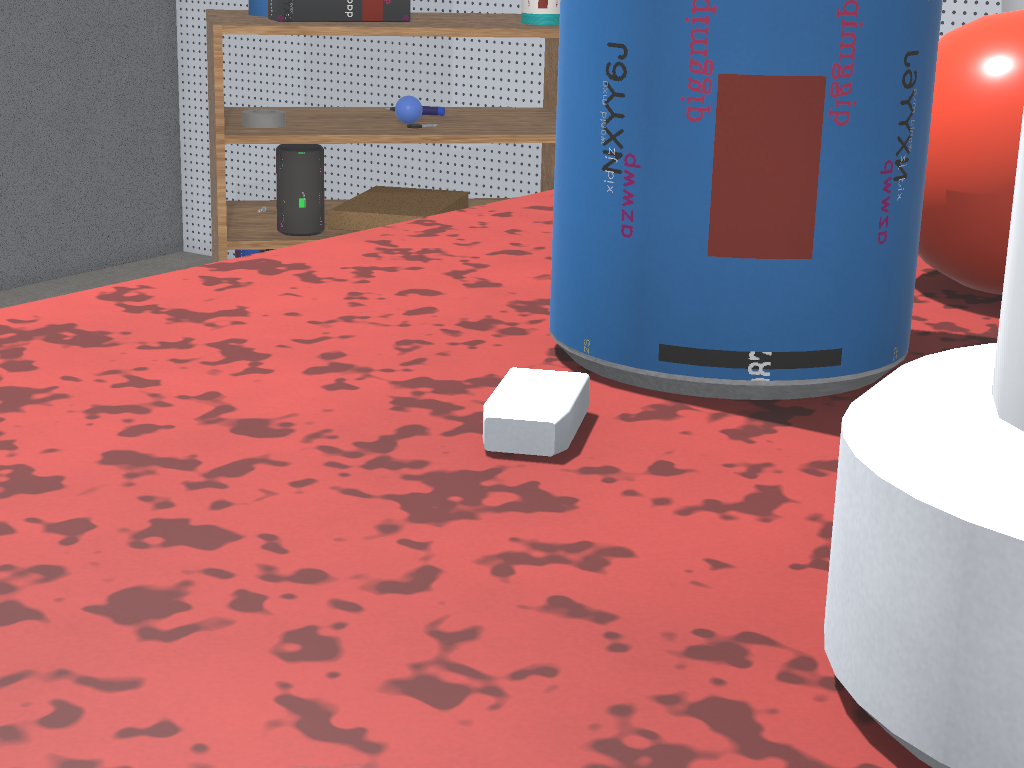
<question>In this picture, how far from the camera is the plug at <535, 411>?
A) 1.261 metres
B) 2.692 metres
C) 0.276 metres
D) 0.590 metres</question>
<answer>C</answer>
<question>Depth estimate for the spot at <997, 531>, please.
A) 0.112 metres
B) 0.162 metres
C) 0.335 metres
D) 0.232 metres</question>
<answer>B</answer>
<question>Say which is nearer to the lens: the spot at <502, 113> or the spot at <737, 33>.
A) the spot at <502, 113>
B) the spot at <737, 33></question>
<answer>B</answer>
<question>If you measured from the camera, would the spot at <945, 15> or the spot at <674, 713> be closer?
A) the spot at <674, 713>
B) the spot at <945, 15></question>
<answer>A</answer>
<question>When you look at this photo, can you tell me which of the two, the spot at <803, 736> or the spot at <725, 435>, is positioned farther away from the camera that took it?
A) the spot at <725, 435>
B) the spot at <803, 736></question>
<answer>A</answer>
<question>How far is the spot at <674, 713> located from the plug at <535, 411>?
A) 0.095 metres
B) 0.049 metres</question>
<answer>A</answer>
